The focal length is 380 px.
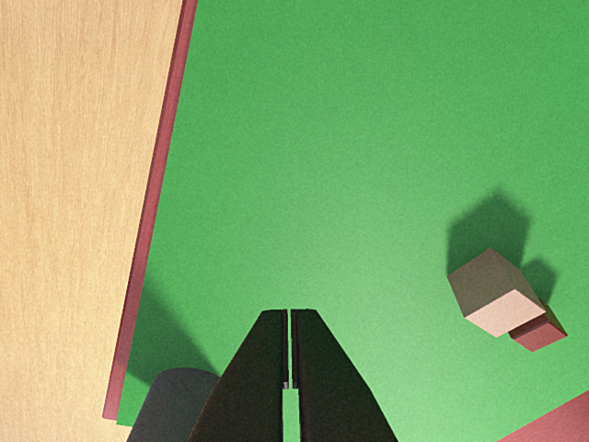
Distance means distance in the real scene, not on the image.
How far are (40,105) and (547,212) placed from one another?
3.394 feet

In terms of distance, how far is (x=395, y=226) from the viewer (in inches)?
8.42

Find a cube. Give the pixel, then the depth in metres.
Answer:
(538, 331), 0.236 metres

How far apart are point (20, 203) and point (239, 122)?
1.164 meters

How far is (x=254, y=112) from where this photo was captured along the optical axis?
17.1 cm

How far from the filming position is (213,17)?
14.7cm

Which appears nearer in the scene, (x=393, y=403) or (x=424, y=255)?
(x=424, y=255)

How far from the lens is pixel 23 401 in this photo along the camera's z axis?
181.7 cm

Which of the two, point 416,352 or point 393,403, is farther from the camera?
point 393,403

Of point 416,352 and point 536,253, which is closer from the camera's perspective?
point 536,253

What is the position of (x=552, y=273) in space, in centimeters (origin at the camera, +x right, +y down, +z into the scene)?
(16.4, 3.3, 23.9)

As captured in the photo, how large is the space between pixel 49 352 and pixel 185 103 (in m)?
1.777

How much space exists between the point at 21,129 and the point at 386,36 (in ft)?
3.467

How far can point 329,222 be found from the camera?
21.2 centimetres

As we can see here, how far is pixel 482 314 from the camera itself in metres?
0.214

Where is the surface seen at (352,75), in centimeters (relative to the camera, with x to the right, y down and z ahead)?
(2.5, -6.2, 16.1)

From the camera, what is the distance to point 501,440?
41.0 centimetres

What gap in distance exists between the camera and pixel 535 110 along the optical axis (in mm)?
171
